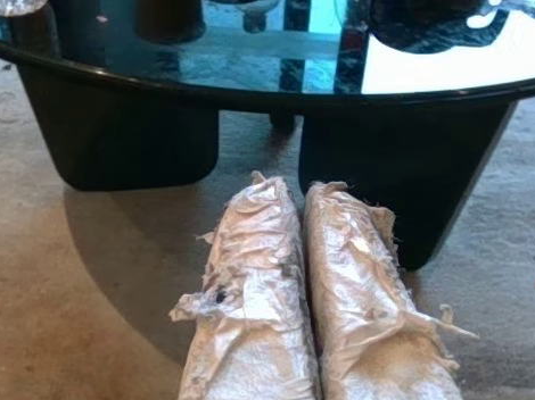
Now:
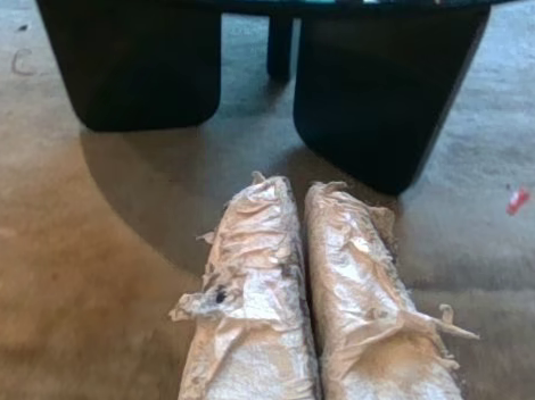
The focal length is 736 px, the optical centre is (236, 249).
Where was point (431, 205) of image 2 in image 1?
[452, 281]
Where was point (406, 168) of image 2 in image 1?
[428, 238]
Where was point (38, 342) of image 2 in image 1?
out of view
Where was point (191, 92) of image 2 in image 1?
[186, 144]
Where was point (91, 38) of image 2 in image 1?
[74, 94]
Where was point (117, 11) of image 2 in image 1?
hidden
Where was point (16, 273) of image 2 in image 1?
out of view
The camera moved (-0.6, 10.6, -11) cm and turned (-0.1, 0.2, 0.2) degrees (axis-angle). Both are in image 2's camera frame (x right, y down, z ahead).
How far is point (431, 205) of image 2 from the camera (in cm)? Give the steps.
In image 1: (452, 281)
Lens distortion: small
Corrected for the turn = (452, 281) rotated by (0.1, -0.2, -0.2) degrees = (449, 279)
Parallax in y = 279 − 205 = 74 px
Pixels from centre = 279 − 249 = 30 px
Depth = (focal length × move down − pixels from centre × move ahead) ÷ parallax = (736 × 10.6 − 30 × (-11)) ÷ 74 = (7801.6 − (-330)) ÷ 74 = 8131.6 ÷ 74 = 109.9 cm
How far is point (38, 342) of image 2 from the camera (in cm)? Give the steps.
In image 1: out of view, so can't triangulate
Estimated depth ≈ 90.0 cm
